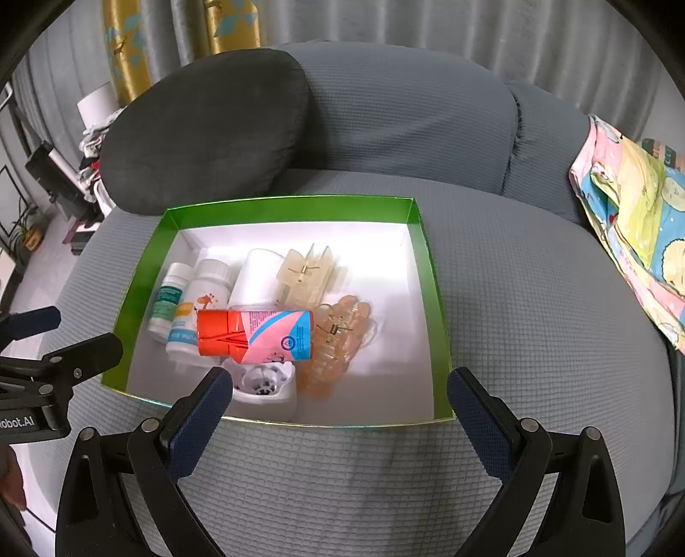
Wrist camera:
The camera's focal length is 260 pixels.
The green-label bottle at (169,297) appears at a camera distance of 22.0 cm.
The orange hair clip at (338,343) appears at a camera distance of 20.4 cm.
The orange-label bottle at (201,300) appears at a camera distance of 20.6 cm.
The dark grey cushion at (206,129) appears at a camera distance of 26.6 cm.
The orange-capped pink bottle at (257,336) appears at a camera distance of 16.4 cm.
The cream hair clip at (305,273) appears at a camera distance of 23.1 cm.
Of the green-rimmed white box at (141,273) and the surface at (127,357), the lower depth value goes to the surface at (127,357).
